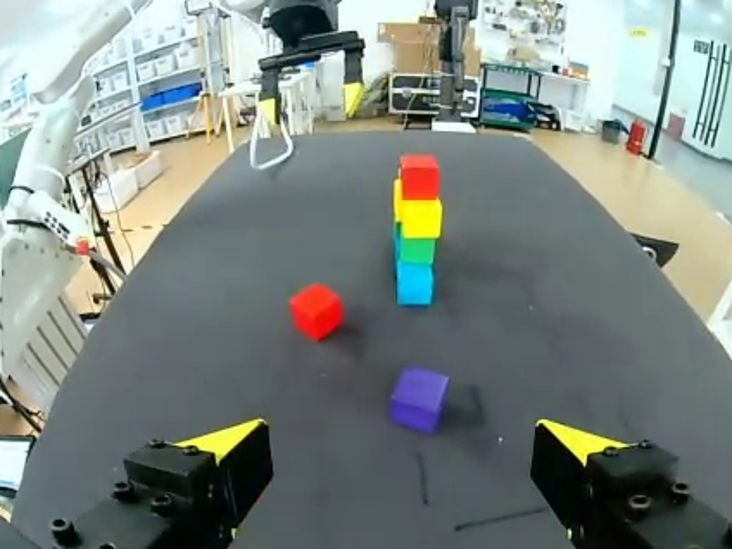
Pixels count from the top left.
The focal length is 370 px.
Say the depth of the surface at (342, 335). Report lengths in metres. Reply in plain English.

From the lens, the surface at (342, 335) is about 0.30 metres away.

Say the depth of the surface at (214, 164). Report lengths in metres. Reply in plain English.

From the lens, the surface at (214, 164) is about 3.16 metres away.

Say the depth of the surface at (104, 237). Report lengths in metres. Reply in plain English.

From the lens, the surface at (104, 237) is about 1.30 metres away.

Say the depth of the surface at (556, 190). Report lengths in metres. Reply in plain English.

From the lens, the surface at (556, 190) is about 0.53 metres away.

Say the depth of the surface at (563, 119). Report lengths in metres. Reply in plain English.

From the lens, the surface at (563, 119) is about 3.93 metres away.

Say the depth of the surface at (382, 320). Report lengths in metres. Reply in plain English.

From the lens, the surface at (382, 320) is about 0.31 metres away.

